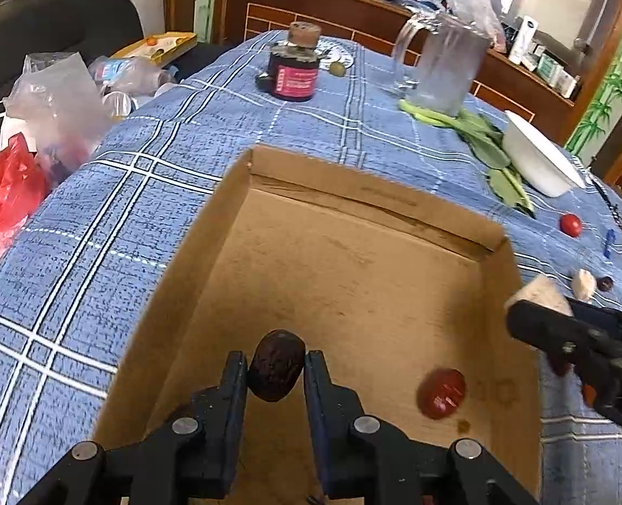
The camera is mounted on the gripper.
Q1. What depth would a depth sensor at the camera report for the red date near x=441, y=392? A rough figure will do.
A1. 0.16 metres

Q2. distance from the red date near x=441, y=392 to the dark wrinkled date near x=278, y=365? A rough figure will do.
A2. 0.10 metres

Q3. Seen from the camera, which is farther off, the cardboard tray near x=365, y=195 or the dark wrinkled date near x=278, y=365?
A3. the cardboard tray

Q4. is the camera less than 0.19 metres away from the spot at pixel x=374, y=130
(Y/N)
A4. N

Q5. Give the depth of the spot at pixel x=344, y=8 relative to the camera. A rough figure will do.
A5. 0.78 metres

